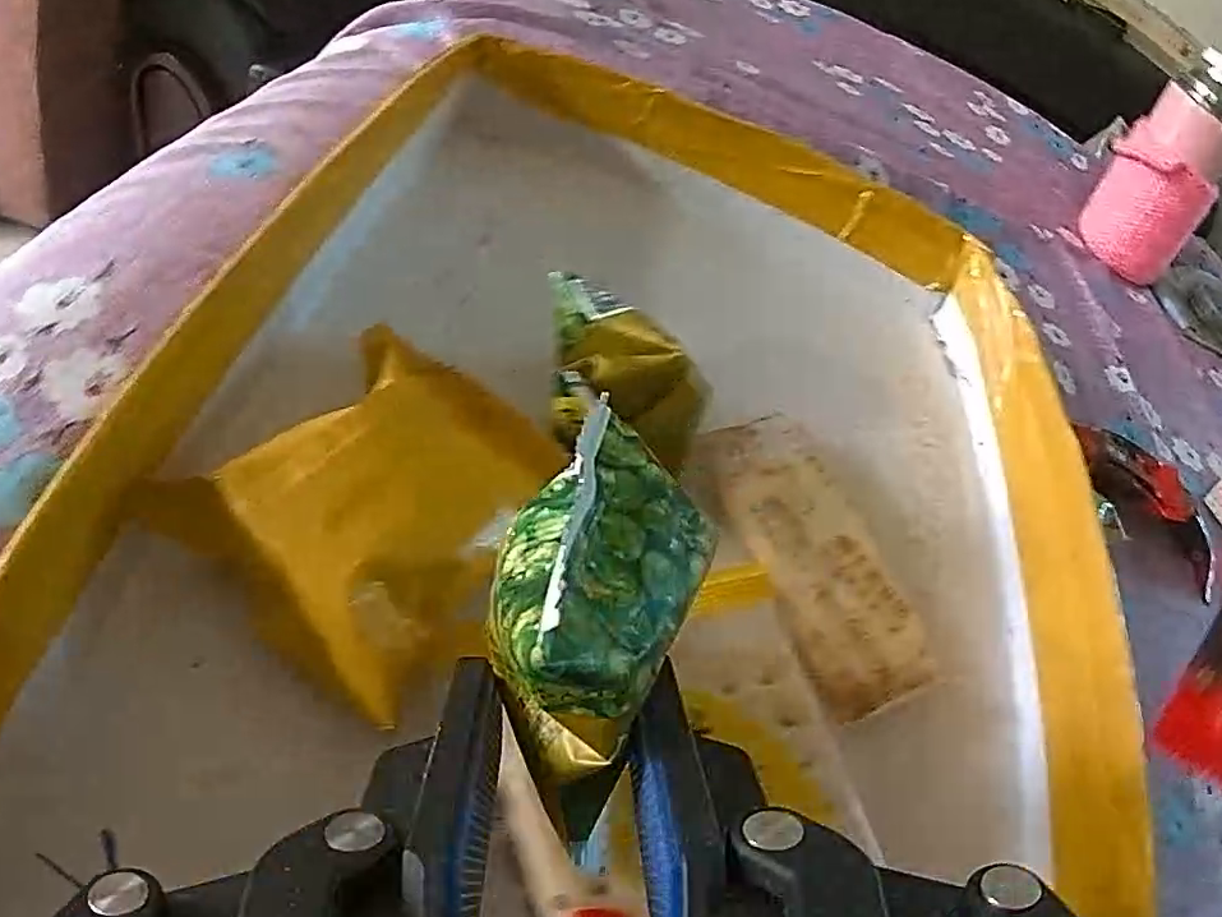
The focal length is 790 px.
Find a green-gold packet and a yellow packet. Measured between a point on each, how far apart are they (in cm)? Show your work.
Green-gold packet: pixel (623, 367), depth ~ 16.9 cm
Yellow packet: pixel (355, 520), depth ~ 13.3 cm
Difference in the image plane ~ 5.8 cm
Depth difference = 16.9 - 13.3 = 3.6 cm
Total distance = sqrt(difference in the image plane**2 + depth difference**2) = sqrt(5.8**2 + 3.6**2) = 6.8 cm
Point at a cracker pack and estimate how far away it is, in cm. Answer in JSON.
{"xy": [837, 572], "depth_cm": 18.6}
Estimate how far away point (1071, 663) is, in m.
0.17
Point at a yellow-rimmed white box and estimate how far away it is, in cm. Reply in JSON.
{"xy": [1096, 609], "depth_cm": 17.0}
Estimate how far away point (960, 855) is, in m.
0.15
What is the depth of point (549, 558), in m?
0.10
